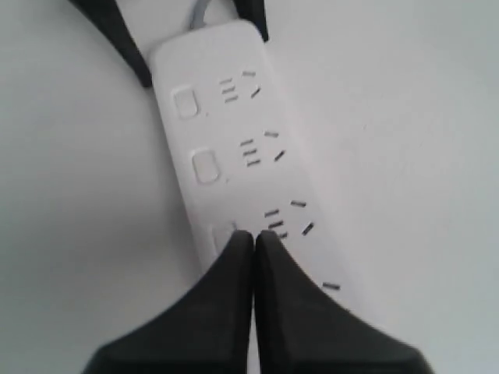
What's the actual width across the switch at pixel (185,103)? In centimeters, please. 1.1 cm
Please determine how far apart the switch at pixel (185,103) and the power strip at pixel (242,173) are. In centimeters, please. 5.3 cm
